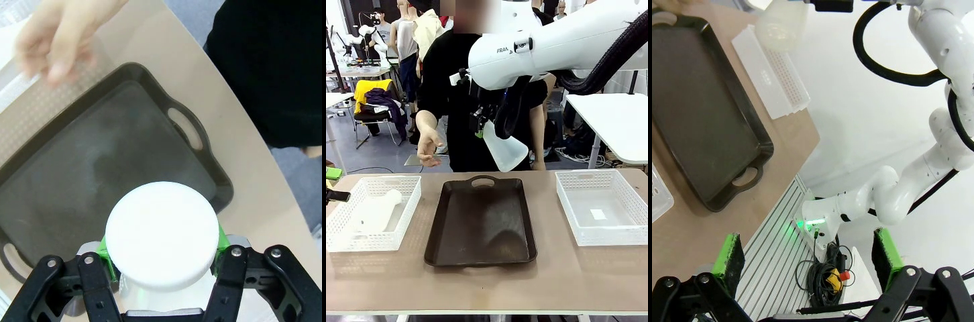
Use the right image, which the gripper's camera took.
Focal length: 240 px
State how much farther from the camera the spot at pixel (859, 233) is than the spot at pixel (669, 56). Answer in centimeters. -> 144.5
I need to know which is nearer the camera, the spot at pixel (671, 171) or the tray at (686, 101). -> spot at pixel (671, 171)
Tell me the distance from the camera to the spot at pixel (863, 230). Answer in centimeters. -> 181.6
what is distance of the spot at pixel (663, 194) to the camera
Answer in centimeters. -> 23.3
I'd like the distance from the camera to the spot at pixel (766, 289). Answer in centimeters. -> 61.9
